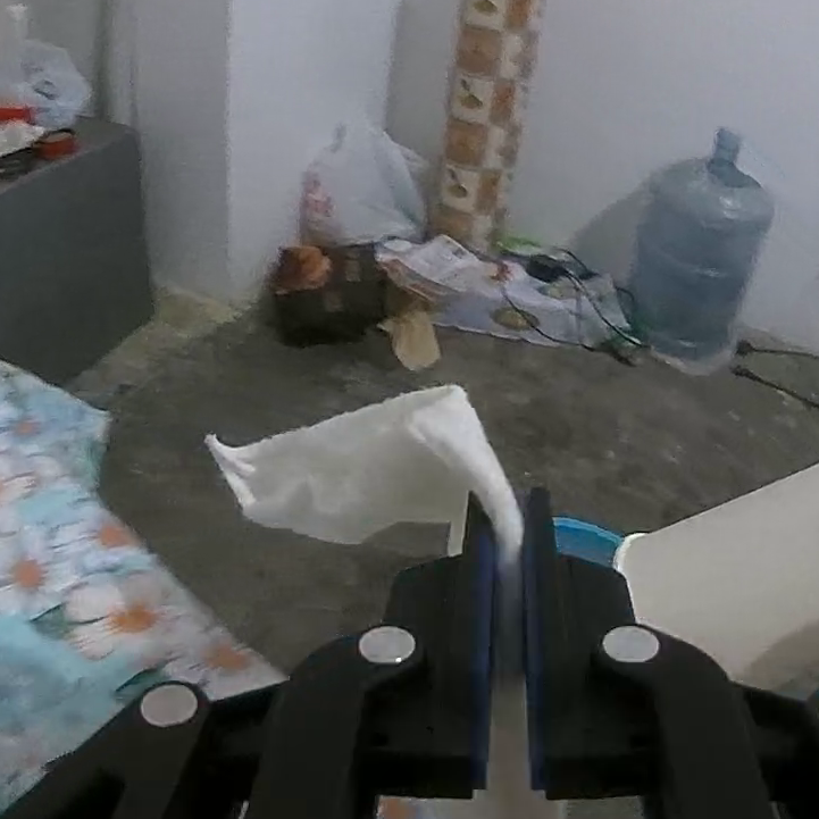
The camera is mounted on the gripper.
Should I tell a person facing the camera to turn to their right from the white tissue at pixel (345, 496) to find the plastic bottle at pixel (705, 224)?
no
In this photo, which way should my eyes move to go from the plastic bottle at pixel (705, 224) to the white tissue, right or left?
left
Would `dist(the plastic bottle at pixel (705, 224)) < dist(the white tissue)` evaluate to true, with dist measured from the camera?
no
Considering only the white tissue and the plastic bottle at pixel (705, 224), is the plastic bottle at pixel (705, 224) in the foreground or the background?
the background
